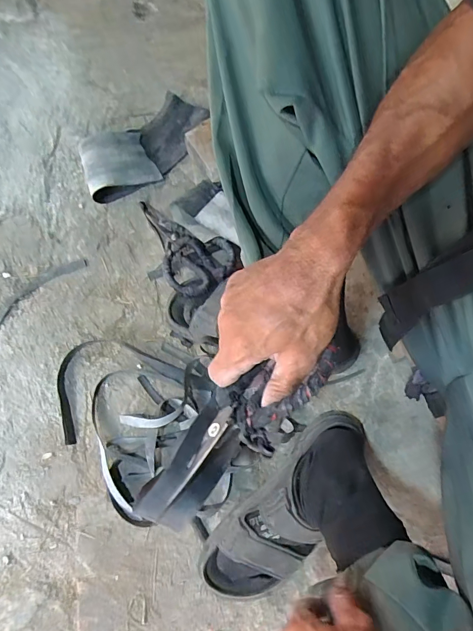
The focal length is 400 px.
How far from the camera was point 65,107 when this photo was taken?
0.808 meters

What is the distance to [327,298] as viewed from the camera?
282 millimetres

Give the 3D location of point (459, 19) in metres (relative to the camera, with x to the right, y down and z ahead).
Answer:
(0.158, -0.204, 0.297)

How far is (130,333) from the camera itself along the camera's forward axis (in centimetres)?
65.0

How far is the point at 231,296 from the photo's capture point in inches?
12.64

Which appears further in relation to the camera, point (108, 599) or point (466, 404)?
point (108, 599)

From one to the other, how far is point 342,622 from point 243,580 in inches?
10.14

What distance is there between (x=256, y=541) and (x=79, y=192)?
0.643 metres

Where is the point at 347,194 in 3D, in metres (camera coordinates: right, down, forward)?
(0.078, -0.082, 0.284)

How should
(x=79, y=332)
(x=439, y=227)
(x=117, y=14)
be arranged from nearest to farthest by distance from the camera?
(x=439, y=227), (x=79, y=332), (x=117, y=14)

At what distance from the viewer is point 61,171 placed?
767 mm

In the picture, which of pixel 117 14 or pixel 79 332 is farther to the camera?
pixel 117 14

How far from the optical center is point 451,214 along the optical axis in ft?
1.131

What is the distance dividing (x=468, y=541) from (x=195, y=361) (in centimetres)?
41.9

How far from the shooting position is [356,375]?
605 millimetres

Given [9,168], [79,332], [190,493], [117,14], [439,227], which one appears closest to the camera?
[190,493]

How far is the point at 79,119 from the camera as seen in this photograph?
2.646 ft

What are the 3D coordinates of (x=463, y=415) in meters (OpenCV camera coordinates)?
(0.205, 0.091, 0.335)

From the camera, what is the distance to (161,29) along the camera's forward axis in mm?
848

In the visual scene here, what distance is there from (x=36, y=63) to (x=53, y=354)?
0.604 meters

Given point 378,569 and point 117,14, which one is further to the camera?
point 117,14

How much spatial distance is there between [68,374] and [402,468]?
535mm

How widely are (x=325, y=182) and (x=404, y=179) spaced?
114mm
